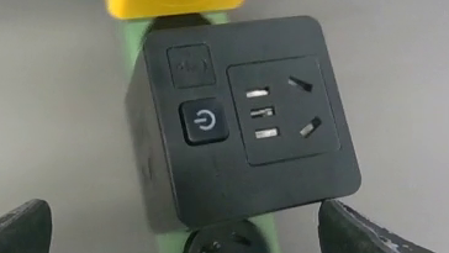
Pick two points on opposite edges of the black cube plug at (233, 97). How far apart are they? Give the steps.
Real size ~ 5.7 cm
Edges: (218, 25), (257, 214)
Size in pixels = sqrt((257 - 218)**2 + (214 - 25)**2) = 193 px
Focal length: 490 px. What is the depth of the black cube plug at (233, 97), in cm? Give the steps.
Depth = focal length * real size / size in pixels = 490 * 5.7 / 193 = 14.5 cm
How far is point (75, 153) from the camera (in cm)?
21.9
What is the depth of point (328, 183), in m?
0.14
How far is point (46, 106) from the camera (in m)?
0.22
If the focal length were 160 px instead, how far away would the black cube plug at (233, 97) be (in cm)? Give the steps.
Depth = focal length * real size / size in pixels = 160 * 5.7 / 193 = 4.7 cm
